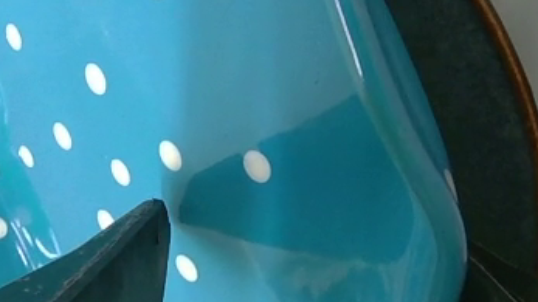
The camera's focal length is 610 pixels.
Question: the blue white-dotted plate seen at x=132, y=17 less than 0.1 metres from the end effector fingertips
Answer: Yes

